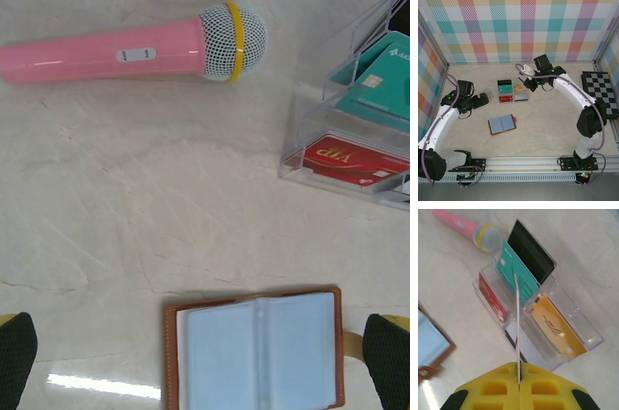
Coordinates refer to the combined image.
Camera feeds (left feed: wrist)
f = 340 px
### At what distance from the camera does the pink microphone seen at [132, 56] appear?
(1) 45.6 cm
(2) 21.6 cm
2

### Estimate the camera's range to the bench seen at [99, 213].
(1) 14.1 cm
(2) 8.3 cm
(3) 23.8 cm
3

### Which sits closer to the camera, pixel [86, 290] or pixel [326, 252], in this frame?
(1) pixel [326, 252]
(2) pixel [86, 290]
2

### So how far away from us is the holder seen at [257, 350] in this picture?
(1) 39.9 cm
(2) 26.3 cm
2

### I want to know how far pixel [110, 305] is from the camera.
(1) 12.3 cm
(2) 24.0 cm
2

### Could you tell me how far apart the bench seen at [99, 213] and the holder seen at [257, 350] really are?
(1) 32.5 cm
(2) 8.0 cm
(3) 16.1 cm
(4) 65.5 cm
3

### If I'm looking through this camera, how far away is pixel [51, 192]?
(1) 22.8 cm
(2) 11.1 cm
1

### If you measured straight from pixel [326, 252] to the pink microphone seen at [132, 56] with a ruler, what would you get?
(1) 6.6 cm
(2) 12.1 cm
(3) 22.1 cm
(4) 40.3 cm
3

